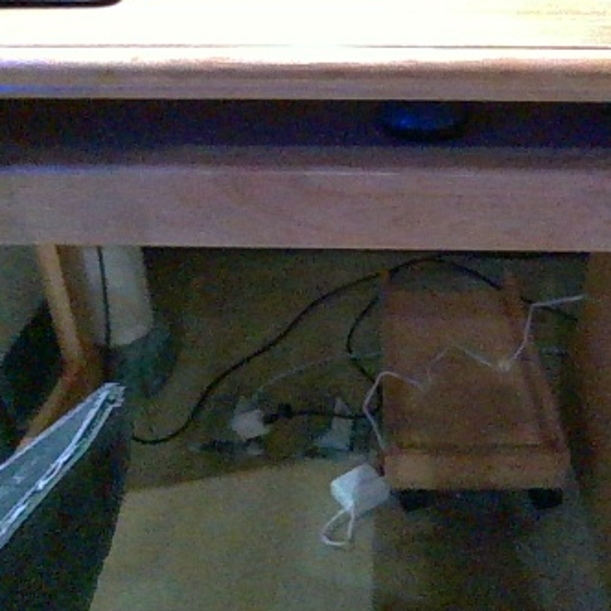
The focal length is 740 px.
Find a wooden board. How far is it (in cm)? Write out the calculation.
Pixel: (479, 426)
Opposite edges: (384, 389), (548, 384)
Span in the image = sqrt((548 - 384)^2 + (389 - 384)^2) = 164 px
Physical span: about 22.7 cm
Depth = focal length * physical span / span in the image = 740 * 22.7 / 164 = 102.4 cm
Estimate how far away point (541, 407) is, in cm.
98.5
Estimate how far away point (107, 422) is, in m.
0.092
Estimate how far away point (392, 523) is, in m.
0.986
